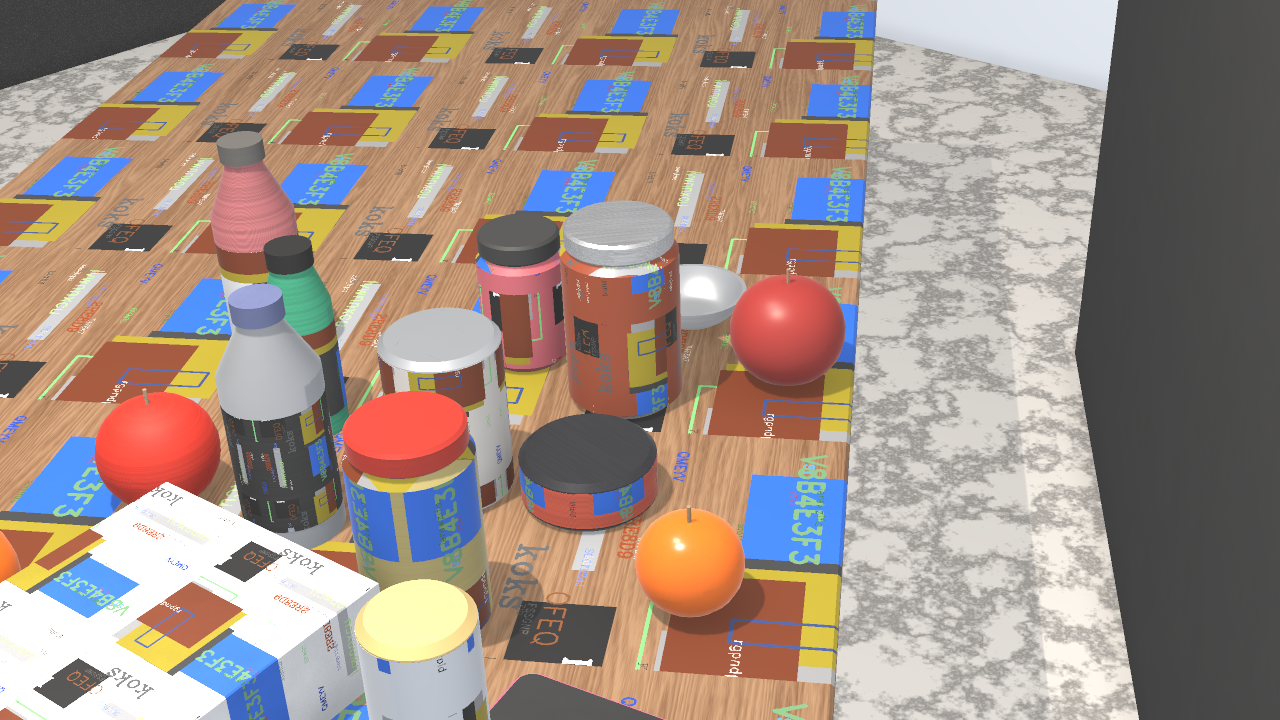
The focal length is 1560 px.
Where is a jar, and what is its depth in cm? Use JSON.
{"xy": [523, 288], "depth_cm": 106.1}
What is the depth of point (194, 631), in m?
0.778
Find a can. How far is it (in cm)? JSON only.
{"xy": [588, 472], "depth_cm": 93.0}
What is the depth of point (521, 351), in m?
1.086
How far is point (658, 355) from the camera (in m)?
1.021
